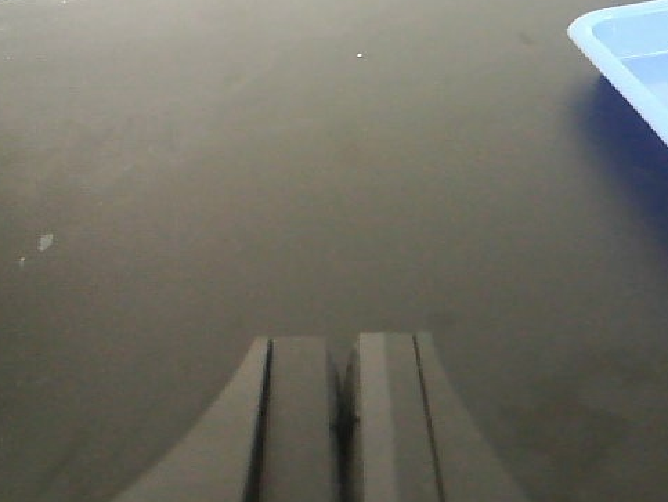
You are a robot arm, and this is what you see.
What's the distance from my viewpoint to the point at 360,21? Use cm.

Approximately 58 centimetres.

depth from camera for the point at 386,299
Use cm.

Approximately 31 centimetres.

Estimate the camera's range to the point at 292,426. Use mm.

Approximately 91 millimetres.

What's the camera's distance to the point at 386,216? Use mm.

Approximately 360 millimetres.

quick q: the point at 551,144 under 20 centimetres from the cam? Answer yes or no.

No.

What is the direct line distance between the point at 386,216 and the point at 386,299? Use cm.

Approximately 6 centimetres.

